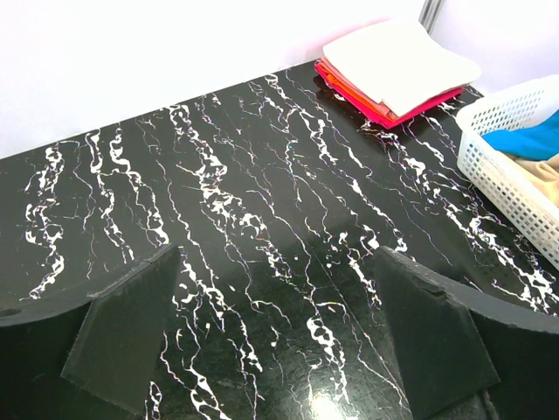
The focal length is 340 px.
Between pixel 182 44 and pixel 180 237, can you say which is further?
pixel 182 44

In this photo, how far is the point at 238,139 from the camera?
0.63 meters

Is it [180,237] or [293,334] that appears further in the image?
[180,237]

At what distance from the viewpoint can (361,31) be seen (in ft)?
2.34

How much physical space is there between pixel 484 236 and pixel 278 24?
0.54 m

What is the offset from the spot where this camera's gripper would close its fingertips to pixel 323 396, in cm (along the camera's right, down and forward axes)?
(5.3, 20.1, 25.7)

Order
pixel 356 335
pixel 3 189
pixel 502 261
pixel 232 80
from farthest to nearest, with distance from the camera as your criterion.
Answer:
pixel 232 80
pixel 3 189
pixel 502 261
pixel 356 335

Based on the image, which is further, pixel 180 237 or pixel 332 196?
pixel 332 196

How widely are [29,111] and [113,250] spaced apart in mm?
289

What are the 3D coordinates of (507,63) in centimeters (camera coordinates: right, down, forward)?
(47.1, -31.1, 70.1)

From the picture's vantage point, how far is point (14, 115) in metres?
0.56

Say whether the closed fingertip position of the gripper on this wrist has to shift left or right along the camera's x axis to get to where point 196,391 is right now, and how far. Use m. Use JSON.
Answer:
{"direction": "left", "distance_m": 0.099}

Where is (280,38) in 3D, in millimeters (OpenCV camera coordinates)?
(0, -357, 691)

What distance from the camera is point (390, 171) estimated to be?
1.963 ft

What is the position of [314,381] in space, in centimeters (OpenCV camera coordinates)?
(4.1, 20.6, 41.5)

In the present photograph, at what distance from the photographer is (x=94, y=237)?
517 mm

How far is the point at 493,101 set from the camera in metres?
0.54

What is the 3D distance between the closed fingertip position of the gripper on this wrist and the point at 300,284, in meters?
0.34

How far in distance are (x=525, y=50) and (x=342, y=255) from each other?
566mm

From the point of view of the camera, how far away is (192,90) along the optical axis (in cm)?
68.5

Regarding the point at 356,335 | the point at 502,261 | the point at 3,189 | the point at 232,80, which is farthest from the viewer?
the point at 232,80

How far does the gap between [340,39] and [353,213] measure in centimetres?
38.9

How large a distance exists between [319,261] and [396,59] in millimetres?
458

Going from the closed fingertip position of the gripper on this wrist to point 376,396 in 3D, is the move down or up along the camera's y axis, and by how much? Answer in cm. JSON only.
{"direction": "down", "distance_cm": 3.7}

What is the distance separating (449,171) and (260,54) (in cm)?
43.6

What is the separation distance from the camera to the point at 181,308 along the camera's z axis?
11.0 cm

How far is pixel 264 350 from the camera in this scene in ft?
1.42
